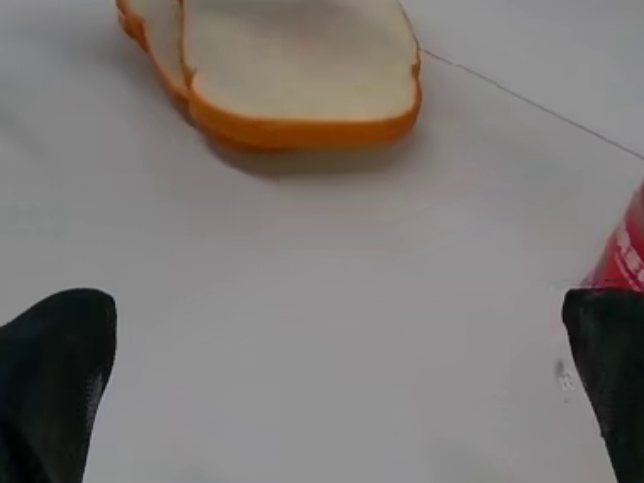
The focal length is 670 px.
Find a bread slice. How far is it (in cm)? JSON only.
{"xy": [300, 49], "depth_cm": 31.2}
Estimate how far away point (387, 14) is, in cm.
33.8
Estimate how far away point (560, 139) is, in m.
0.31
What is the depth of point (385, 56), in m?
0.32
